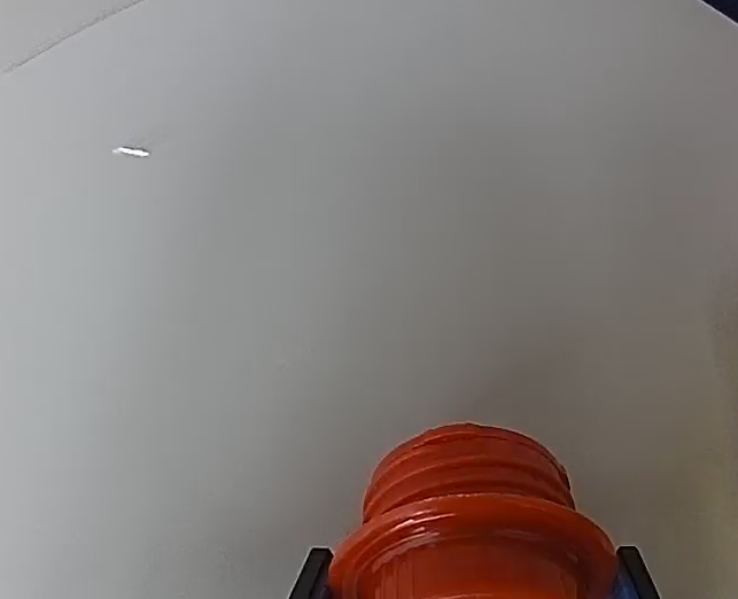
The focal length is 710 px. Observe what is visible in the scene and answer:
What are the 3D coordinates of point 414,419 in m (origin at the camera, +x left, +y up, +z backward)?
(-0.010, -0.026, -0.151)

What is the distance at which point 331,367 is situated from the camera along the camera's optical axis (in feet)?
0.511

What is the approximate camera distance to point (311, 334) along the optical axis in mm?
160

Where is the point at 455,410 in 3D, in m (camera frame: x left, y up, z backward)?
(-0.019, -0.024, -0.154)

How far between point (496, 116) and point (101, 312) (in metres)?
0.131

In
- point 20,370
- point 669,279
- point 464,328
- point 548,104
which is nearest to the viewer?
point 20,370

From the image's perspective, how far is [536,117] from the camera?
8.61 inches

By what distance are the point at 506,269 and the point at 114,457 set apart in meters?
0.105

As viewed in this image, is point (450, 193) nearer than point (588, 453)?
No

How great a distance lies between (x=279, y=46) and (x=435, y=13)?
0.206 feet

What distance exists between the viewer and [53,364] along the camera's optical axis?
0.482ft

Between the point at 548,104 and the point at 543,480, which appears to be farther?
the point at 548,104

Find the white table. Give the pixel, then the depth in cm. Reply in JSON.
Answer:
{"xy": [127, 394], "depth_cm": 14.5}

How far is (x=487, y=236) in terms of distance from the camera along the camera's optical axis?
18.5 centimetres

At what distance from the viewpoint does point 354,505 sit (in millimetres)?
138

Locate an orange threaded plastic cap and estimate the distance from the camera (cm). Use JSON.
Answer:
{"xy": [471, 558], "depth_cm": 9.0}

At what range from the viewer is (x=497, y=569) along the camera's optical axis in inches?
3.49

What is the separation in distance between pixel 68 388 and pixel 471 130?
0.442 feet

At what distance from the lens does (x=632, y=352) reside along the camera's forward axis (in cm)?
17.0
